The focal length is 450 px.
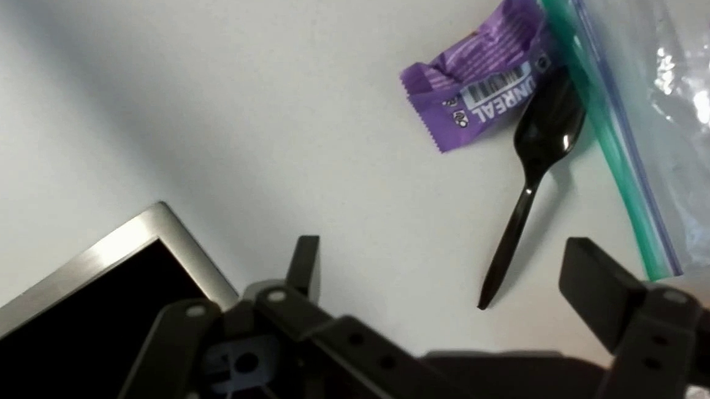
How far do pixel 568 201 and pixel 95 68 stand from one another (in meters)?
0.261

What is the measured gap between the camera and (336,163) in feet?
0.804

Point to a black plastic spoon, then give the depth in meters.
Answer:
(545, 136), 0.215 meters

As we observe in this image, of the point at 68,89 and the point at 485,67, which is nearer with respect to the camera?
the point at 485,67

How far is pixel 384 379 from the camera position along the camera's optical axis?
80 millimetres

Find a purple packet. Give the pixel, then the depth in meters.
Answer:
(481, 76), 0.205 meters

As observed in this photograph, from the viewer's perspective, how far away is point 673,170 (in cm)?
21.6

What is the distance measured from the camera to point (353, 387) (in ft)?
0.272

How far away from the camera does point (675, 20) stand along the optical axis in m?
0.198

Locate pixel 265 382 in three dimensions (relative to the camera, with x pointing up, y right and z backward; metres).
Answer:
(-0.048, -0.023, -0.116)

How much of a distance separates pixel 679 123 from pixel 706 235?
60 millimetres

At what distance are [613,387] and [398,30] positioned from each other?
0.597 feet

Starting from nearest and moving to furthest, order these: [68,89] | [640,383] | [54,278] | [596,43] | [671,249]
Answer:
[640,383], [596,43], [671,249], [68,89], [54,278]

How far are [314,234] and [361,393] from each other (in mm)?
184

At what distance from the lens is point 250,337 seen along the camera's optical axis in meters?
0.111

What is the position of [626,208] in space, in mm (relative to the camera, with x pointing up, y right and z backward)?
(-5, 143, -237)

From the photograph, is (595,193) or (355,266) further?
(355,266)

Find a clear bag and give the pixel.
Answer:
[665, 136]

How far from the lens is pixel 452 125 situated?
222mm

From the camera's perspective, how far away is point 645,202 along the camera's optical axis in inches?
8.58
